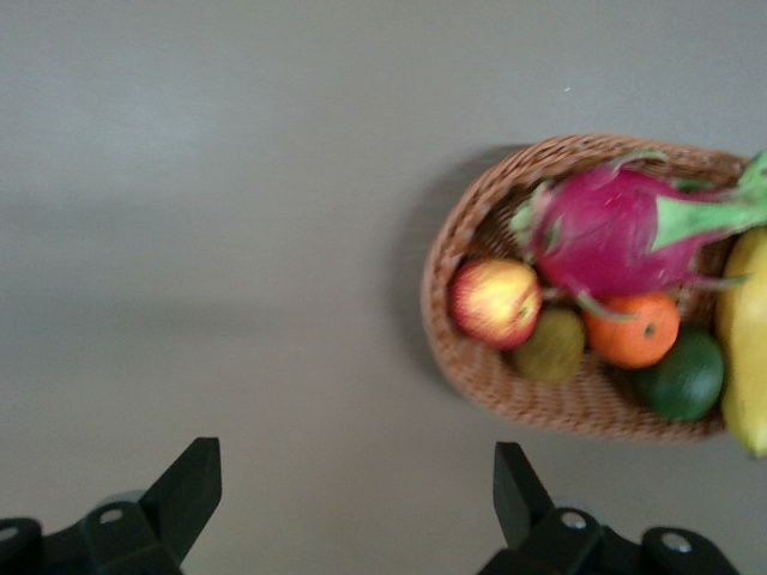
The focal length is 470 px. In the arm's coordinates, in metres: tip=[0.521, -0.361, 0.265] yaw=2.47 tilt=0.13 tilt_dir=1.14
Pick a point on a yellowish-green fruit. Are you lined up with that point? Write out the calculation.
Yellowish-green fruit: pixel (741, 306)
Going straight down, the gripper lands at: (367, 298)
Error right in the image ≈ 0.298 m
Error up in the image ≈ 0.004 m
Image right, in the arm's axes = (cos(yaw), sin(yaw)) = (cos(2.47), sin(2.47)) = (-0.783, 0.622)
Image up, in the arm's axes = (-sin(yaw), cos(yaw)) = (-0.622, -0.783)
Move = error right * image right + error up * image up = 0.298 * (-0.783, 0.622) + 0.004 * (-0.622, -0.783) = (-0.236, 0.182) m
Target = tip + move = (0.521, -0.361) + (-0.236, 0.182) = (0.285, -0.179) m
Distance to move = sqrt((-0.236)^2 + 0.182^2) = 0.298 m
Lined up (within 0.02 m)? 0.298 >= 0.02, so no
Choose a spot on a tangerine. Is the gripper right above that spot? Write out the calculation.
Tangerine: pixel (635, 342)
Going straight down, the gripper lands at: (367, 298)
Error right in the image ≈ 0.212 m
Error up in the image ≈ -0.022 m
Image right, in the arm's axes = (cos(yaw), sin(yaw)) = (cos(2.47), sin(2.47)) = (-0.783, 0.622)
Image up, in the arm's axes = (-sin(yaw), cos(yaw)) = (-0.622, -0.783)
Move = error right * image right + error up * image up = 0.212 * (-0.783, 0.622) + (-0.022) * (-0.622, -0.783) = (-0.152, 0.149) m
Target = tip + move = (0.521, -0.361) + (-0.152, 0.149) = (0.369, -0.212) m
Distance to move = sqrt((-0.152)^2 + 0.149^2) = 0.213 m
Lined up (within 0.02 m)? 0.213 >= 0.02, so no
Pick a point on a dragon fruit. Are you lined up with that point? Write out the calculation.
Dragon fruit: pixel (614, 230)
Going straight down, the gripper lands at: (367, 298)
Error right in the image ≈ 0.167 m
Error up in the image ≈ 0.069 m
Image right, in the arm's axes = (cos(yaw), sin(yaw)) = (cos(2.47), sin(2.47)) = (-0.783, 0.622)
Image up, in the arm's axes = (-sin(yaw), cos(yaw)) = (-0.622, -0.783)
Move = error right * image right + error up * image up = 0.167 * (-0.783, 0.622) + 0.069 * (-0.622, -0.783) = (-0.174, 0.050) m
Target = tip + move = (0.521, -0.361) + (-0.174, 0.050) = (0.347, -0.311) m
Distance to move = sqrt((-0.174)^2 + 0.050^2) = 0.181 m
Lined up (within 0.02 m)? 0.181 >= 0.02, so no
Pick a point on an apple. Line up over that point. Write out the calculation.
Apple: pixel (496, 296)
Going straight down, the gripper lands at: (367, 298)
Error right in the image ≈ 0.101 m
Error up in the image ≈ 0.016 m
Image right, in the arm's axes = (cos(yaw), sin(yaw)) = (cos(2.47), sin(2.47)) = (-0.783, 0.622)
Image up, in the arm's axes = (-sin(yaw), cos(yaw)) = (-0.622, -0.783)
Move = error right * image right + error up * image up = 0.101 * (-0.783, 0.622) + 0.016 * (-0.622, -0.783) = (-0.089, 0.050) m
Target = tip + move = (0.521, -0.361) + (-0.089, 0.050) = (0.432, -0.311) m
Distance to move = sqrt((-0.089)^2 + 0.050^2) = 0.102 m
Already lined up (within 0.02 m)? 0.102 >= 0.02, so no
